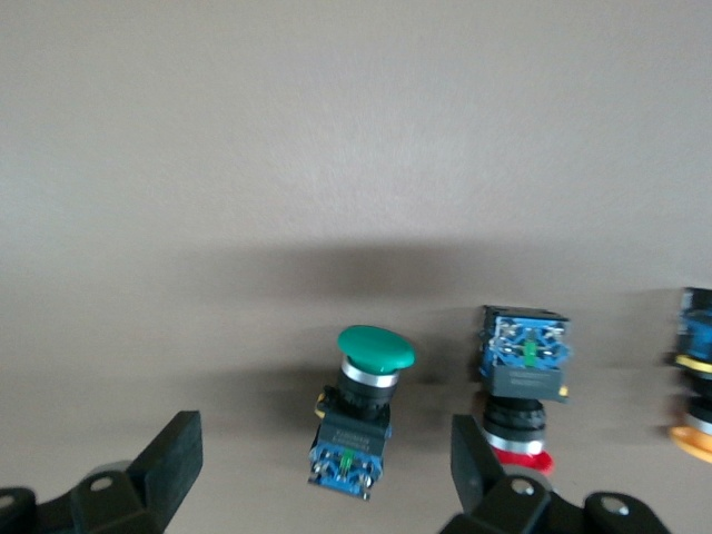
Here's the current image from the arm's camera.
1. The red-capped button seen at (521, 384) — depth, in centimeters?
19.9 centimeters
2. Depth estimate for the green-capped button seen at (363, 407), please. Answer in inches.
8.1 inches
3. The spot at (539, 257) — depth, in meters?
0.218 meters
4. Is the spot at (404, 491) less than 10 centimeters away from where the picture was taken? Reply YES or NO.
NO
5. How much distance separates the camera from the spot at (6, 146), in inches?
9.1 inches
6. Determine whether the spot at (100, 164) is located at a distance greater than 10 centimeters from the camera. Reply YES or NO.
YES
